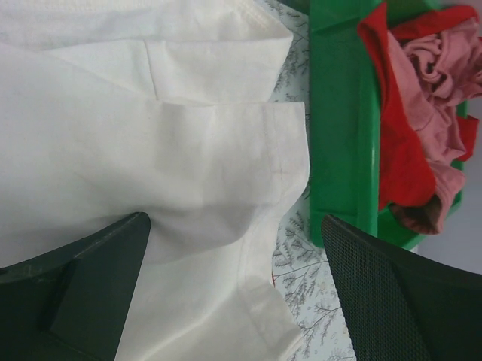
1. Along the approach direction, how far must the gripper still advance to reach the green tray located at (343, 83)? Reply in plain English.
Measured along the approach axis, the fingertips are short of the green tray by 4.7 inches.
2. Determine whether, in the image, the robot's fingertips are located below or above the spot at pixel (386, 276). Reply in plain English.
The robot's fingertips appear above the spot at pixel (386, 276) in the image.
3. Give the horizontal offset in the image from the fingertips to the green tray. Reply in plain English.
In the left-right direction, the green tray is displaced from the claw by 3.3 inches to the right.
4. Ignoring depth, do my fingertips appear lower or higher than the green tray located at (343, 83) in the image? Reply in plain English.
The fingertips are lower in the image.
